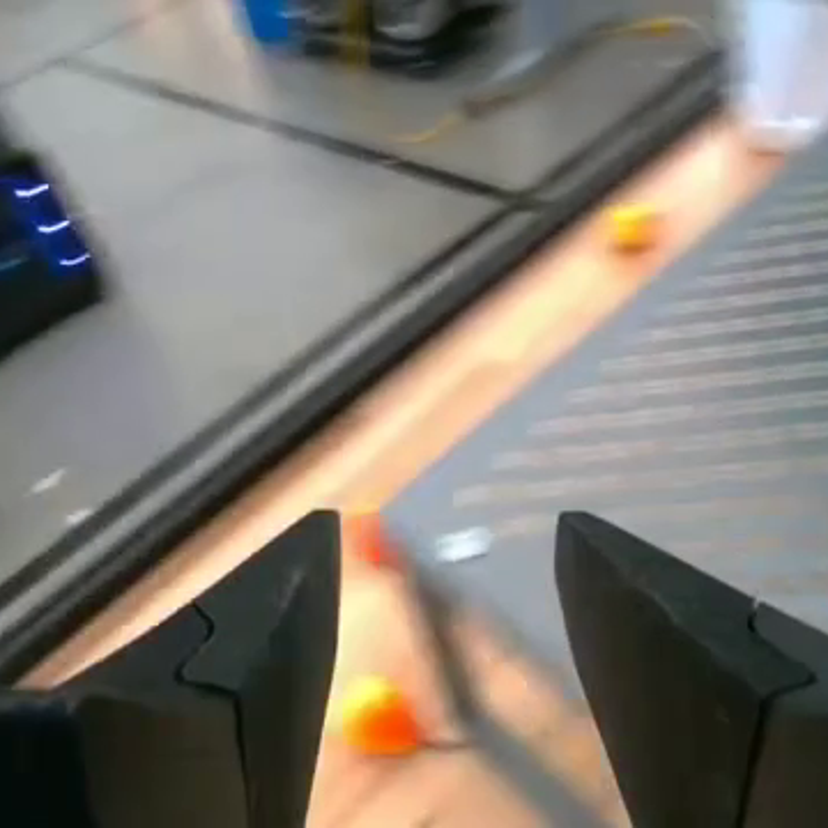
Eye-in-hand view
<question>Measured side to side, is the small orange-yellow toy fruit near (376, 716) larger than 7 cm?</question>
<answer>No</answer>
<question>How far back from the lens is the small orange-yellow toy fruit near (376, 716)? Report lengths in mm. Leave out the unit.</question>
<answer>308</answer>
